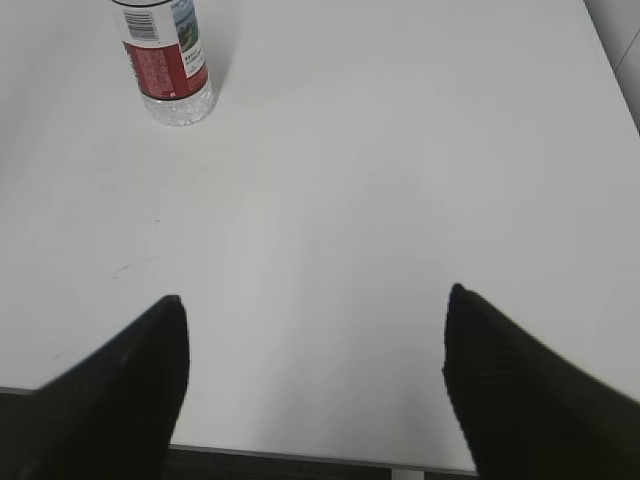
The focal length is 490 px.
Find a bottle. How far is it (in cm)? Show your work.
Pixel: (158, 30)
Edge pixels: (132, 67), (202, 49)
Span in the image = √((202 - 132)² + (67 - 49)²) = 72 px
Actual span ≈ 5.9 cm
Distance from the camera = focal length · actual span / span in the image = 490 · 5.9 / 72 = 40.2 cm
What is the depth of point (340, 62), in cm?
52.5
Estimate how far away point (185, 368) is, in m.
0.116
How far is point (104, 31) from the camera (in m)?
0.543
